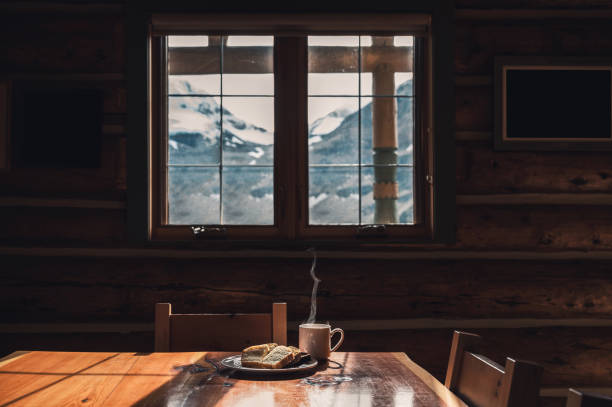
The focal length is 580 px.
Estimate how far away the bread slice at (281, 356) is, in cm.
164.6
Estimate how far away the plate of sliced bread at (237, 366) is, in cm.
163.3
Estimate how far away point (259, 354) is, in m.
1.67
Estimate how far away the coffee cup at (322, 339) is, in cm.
177.8
